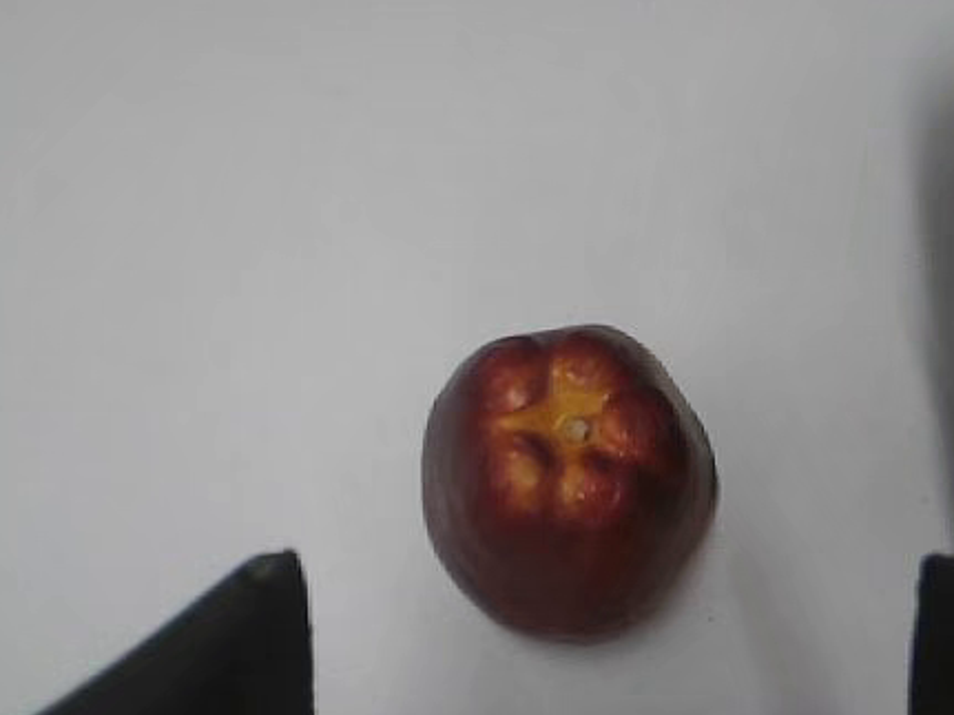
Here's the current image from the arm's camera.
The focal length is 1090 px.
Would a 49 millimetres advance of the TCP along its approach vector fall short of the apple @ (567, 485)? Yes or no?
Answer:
yes
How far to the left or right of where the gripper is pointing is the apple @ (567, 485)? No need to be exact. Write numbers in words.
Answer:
six millimetres to the left
